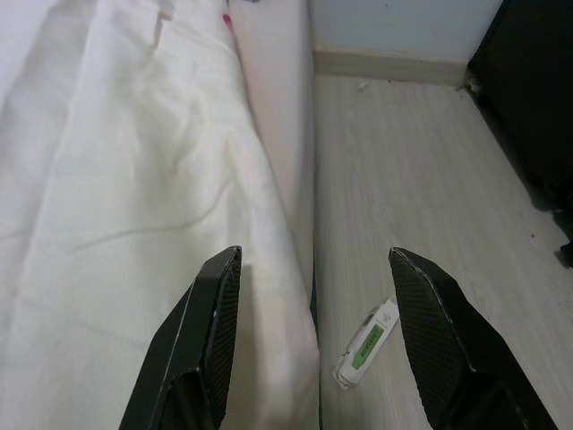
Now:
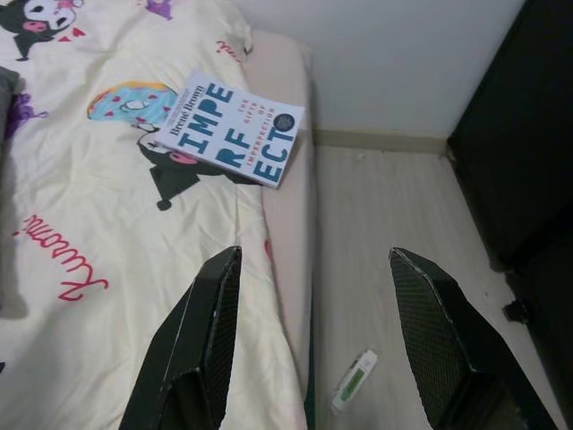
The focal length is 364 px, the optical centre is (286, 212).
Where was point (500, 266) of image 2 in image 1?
[545, 205]
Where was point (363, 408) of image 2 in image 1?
[384, 378]
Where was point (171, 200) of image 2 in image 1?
out of view
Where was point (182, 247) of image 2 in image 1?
out of view
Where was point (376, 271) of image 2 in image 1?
[390, 209]
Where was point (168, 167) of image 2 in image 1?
out of view
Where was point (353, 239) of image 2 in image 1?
[358, 172]
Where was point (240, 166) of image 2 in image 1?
out of view
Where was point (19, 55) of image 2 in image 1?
out of view
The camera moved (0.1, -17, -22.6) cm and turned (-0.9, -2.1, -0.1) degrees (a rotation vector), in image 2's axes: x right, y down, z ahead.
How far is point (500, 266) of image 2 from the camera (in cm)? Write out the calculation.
Match in image 1: (545, 205)
Lens distortion: small
Corrected for the turn = (545, 205) rotated by (0.9, 2.1, 0.1) degrees = (566, 199)
Shift in y = 199 − 266 = -67 px
Pixels from centre = 199 − 212 = -13 px
Depth = (focal length × move down − pixels from centre × move ahead) ÷ shift = (364 × (-17) − (-13) × (-22.6)) ÷ (-67) = (-6188 − 293.8) ÷ (-67) = -6481.8 ÷ (-67) = 96.7 cm
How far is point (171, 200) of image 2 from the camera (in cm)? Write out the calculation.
Match in image 1: out of view, so can't triangulate
Depth by eye ≈ 46.2 cm
